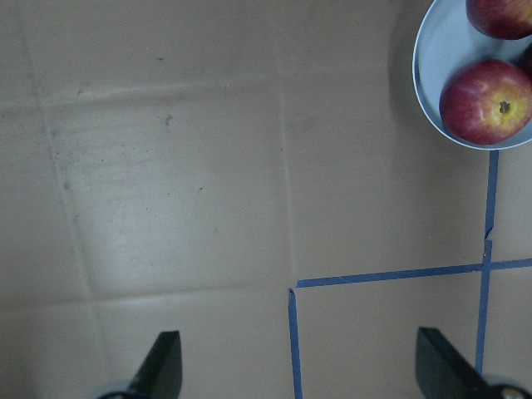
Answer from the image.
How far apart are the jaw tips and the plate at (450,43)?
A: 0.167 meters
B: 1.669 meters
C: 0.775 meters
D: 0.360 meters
D
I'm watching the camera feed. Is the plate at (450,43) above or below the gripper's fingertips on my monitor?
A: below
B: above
B
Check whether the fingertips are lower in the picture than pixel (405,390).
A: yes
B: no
B
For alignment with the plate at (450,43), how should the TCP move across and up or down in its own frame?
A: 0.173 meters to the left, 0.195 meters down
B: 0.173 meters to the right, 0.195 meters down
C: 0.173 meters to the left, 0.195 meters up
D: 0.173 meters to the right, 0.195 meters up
D
